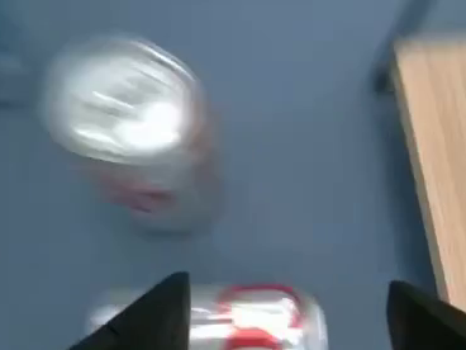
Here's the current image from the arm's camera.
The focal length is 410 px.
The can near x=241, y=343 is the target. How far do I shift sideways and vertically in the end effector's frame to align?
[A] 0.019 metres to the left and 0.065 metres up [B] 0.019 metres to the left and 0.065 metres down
[B]
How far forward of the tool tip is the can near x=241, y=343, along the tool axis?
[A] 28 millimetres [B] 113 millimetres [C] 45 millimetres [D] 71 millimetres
[D]
